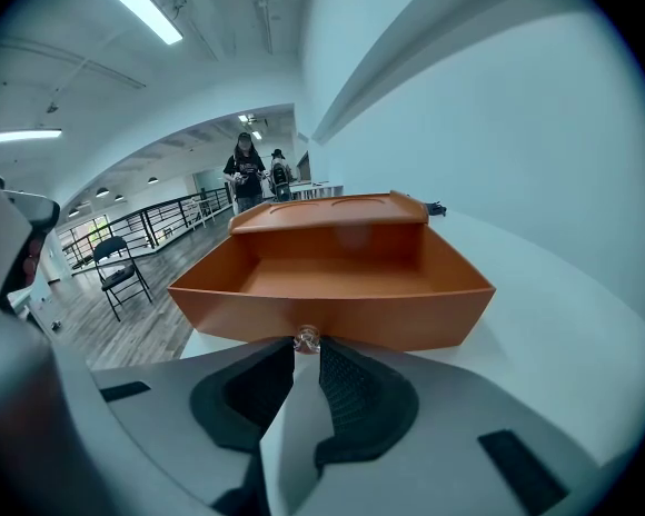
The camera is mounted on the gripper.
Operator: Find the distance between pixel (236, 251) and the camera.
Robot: About 22.6 centimetres
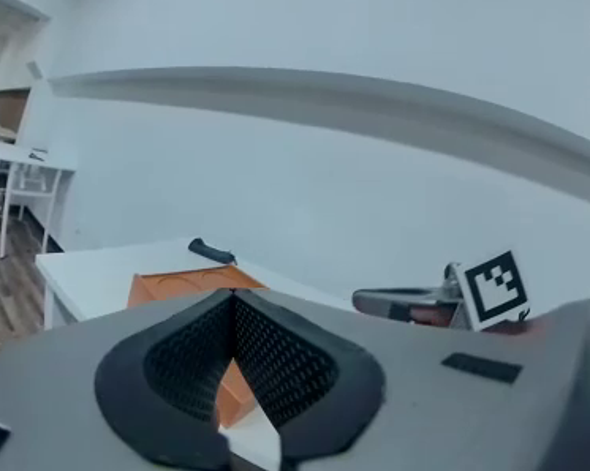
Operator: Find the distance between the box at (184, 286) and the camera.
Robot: About 41.7 centimetres
